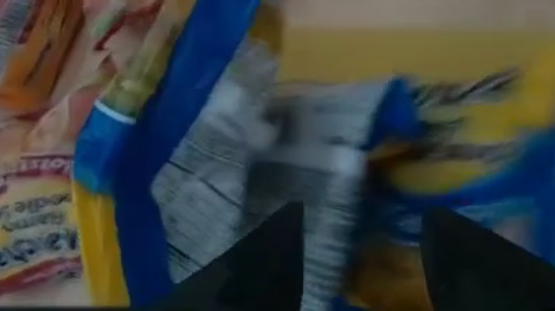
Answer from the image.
Input: Please estimate the fingertips' distance from the packet near x=9, y=24. I need it in inches. No need to be exact. Tell me briefly.
Output: roughly 11 inches
